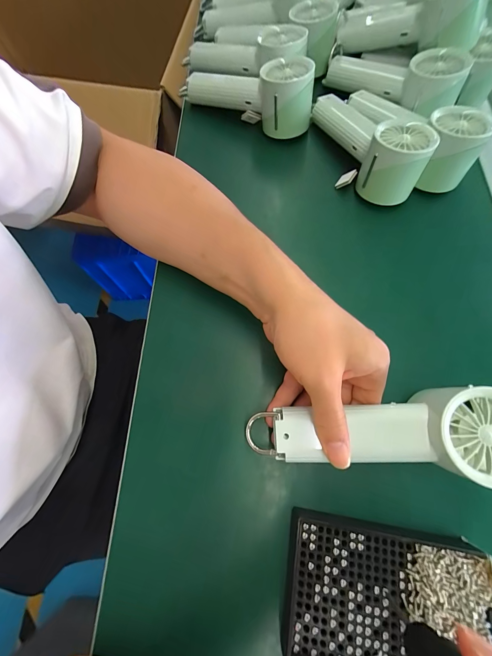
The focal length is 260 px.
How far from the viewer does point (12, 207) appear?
22.6 cm

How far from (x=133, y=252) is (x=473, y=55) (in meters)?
0.813

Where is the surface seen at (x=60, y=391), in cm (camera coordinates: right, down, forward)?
(-20.9, 7.2, 29.8)

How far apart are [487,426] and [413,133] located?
28.2 centimetres

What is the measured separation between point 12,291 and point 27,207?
78 mm

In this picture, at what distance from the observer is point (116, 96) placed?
418mm

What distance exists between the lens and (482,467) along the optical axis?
172 mm

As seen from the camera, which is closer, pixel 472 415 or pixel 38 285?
pixel 472 415

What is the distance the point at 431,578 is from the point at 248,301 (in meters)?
0.242

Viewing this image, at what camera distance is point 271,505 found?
0.223 m

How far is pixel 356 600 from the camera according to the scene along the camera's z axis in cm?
18.9

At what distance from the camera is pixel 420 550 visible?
19.4 centimetres

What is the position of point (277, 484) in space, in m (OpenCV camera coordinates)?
(0.027, 0.134, 0.227)

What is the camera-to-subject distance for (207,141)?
0.407m

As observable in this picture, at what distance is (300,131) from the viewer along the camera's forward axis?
34.6 centimetres

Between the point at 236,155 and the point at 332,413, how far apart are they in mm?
388

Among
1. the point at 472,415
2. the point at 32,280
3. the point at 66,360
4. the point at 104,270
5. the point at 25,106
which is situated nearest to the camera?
the point at 472,415

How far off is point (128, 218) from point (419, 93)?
36.5 centimetres

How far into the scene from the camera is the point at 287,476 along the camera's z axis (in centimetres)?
23.0

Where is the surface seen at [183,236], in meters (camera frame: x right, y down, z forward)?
(-0.054, -0.079, 0.229)

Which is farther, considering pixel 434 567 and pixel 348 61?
pixel 348 61

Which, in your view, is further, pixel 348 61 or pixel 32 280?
pixel 348 61

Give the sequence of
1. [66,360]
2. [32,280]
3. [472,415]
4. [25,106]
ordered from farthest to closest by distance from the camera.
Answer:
[66,360], [32,280], [25,106], [472,415]
